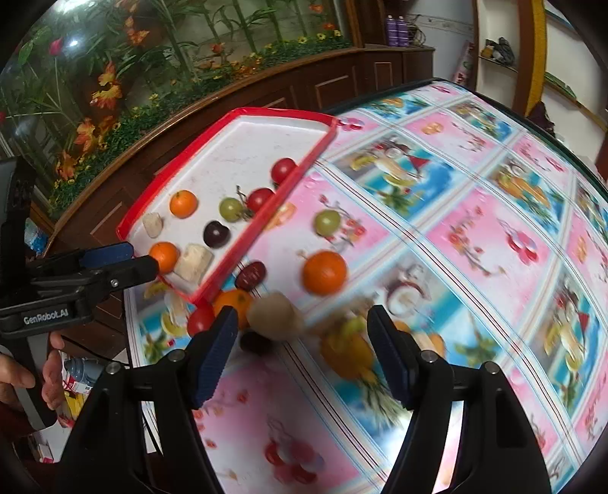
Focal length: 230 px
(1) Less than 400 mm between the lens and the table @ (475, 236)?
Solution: yes
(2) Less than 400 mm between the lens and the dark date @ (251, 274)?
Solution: yes
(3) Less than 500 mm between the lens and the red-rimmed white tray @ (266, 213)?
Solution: yes
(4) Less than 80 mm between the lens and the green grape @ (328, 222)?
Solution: no
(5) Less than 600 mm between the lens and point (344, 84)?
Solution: no
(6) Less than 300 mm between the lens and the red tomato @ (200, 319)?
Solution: yes
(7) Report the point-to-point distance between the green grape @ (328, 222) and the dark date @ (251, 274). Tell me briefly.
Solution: A string stretched from the green grape @ (328, 222) to the dark date @ (251, 274) would measure 80 mm.
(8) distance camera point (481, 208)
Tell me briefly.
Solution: From the lens, point (481, 208) is about 194 mm away.
